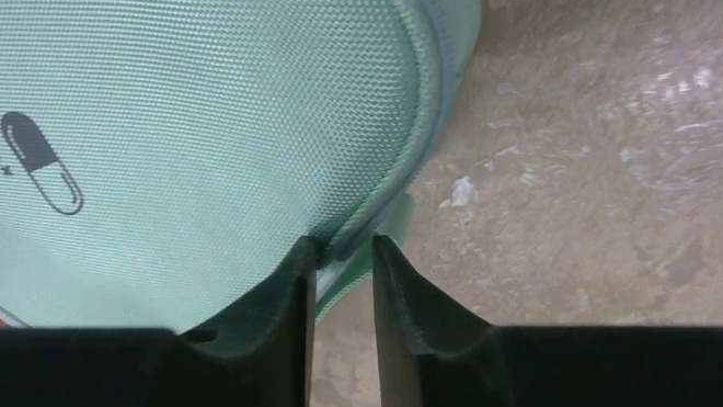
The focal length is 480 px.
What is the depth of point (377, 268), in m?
0.13
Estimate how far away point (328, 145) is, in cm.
12.7
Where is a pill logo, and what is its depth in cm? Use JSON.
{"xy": [49, 174], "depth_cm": 16.7}
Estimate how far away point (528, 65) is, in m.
0.18
